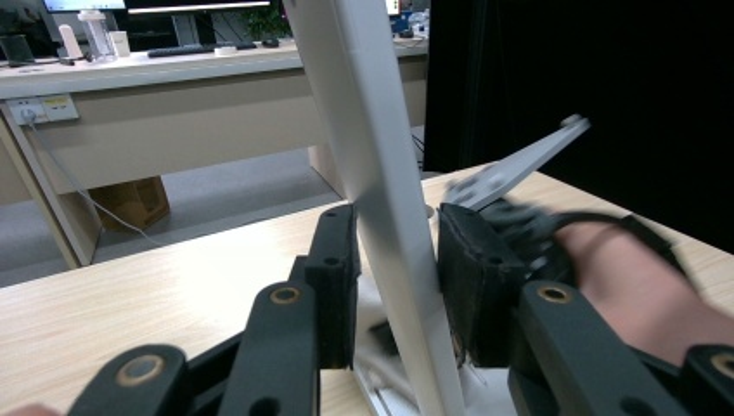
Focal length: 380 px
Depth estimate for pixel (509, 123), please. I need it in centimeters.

146.6 cm

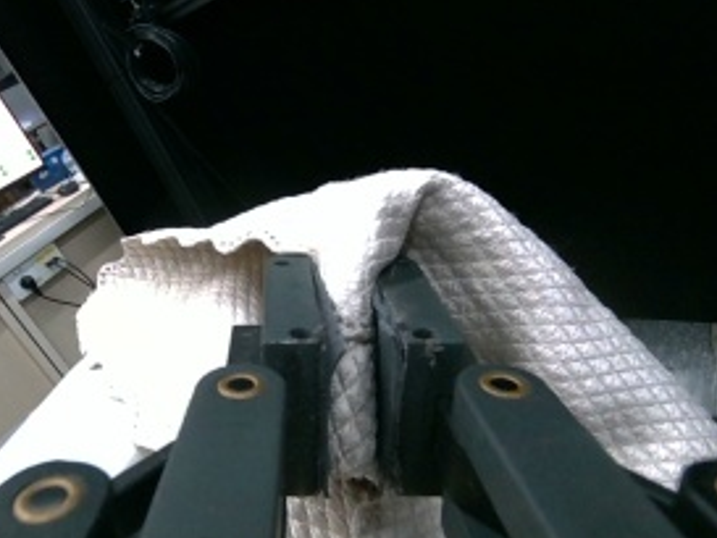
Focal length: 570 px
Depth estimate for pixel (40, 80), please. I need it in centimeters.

120.3 cm

